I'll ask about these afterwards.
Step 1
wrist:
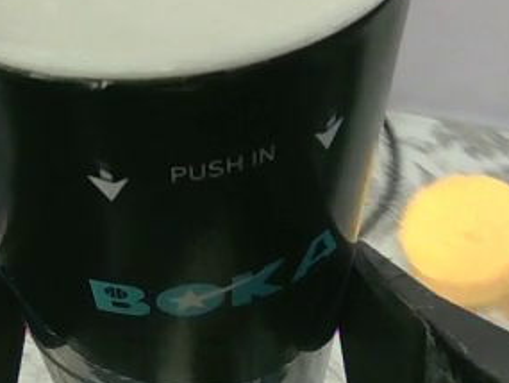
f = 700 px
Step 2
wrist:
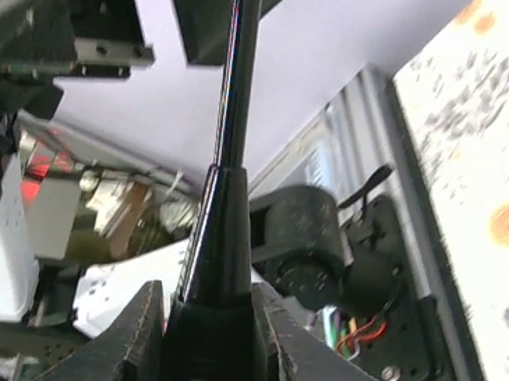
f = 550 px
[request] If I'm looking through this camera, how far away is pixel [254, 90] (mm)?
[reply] 720 mm.
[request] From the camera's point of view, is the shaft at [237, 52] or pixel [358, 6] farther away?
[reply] Pixel [358, 6].
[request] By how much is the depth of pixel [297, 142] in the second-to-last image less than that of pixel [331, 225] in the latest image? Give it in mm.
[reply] 356 mm.
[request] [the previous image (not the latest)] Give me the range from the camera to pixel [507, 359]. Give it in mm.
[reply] 88 mm.
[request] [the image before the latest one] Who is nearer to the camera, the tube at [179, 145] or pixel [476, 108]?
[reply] The tube at [179, 145].
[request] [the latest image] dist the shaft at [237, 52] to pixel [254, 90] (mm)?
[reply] 609 mm.
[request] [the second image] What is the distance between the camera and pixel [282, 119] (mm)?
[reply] 759 mm.
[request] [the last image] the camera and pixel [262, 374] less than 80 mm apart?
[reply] No.
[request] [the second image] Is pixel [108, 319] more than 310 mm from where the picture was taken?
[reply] Yes.
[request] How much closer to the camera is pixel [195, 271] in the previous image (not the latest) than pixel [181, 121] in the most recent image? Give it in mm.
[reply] 656 mm.
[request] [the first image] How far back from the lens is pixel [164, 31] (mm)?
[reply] 76 mm.
